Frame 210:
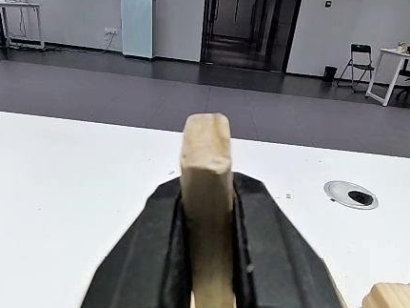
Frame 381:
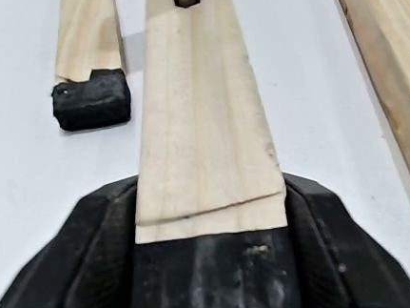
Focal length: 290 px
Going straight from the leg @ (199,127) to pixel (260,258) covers 0.045 meters.
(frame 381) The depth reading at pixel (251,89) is 0.098 meters.
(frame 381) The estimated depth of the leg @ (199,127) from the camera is 0.092 meters.
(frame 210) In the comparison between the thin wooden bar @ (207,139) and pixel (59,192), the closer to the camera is the thin wooden bar @ (207,139).
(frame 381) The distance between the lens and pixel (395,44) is 0.111 meters.
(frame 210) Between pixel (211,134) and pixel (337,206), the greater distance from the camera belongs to pixel (337,206).
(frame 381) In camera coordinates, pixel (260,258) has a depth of 0.064 meters.
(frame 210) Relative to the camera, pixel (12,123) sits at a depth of 0.388 meters.
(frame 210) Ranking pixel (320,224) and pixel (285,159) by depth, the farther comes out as pixel (285,159).
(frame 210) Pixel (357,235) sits 0.252 meters from the camera.
